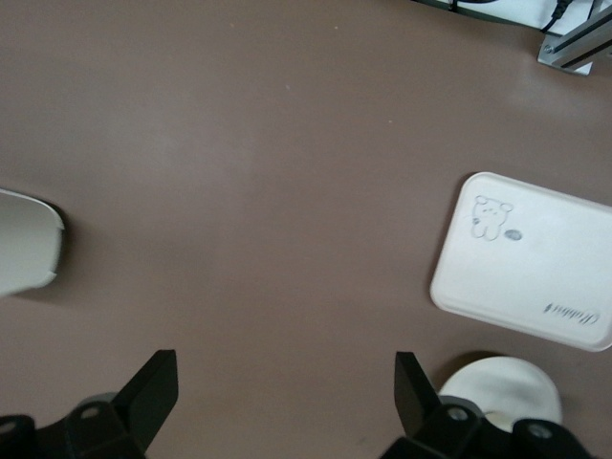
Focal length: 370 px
Operator: Estimate the distance that separates the surface at (595, 32) and the surface at (361, 238). Use cm.
Robot: About 39.1cm.
Operator: distance camera the surface at (361, 238)
Use cm.
Robot: About 57.8cm.
Operator: Please report the distance between the lens and the surface at (595, 32). Use cm.
Robot: About 45.5cm.
Operator: What's the camera's distance to the surface at (282, 395) (cm)?
Robot: About 59.7cm.
Operator: If I drew a straight line from the surface at (513, 395) to the surface at (251, 380), how long would it be (cm)?
Robot: About 42.1cm.
Operator: What's the distance from my viewpoint to the surface at (360, 311) (cm)?
Robot: About 58.7cm.
Operator: Please tell me the depth of the surface at (513, 395) as seen from the camera. Use cm.
Robot: About 59.1cm.
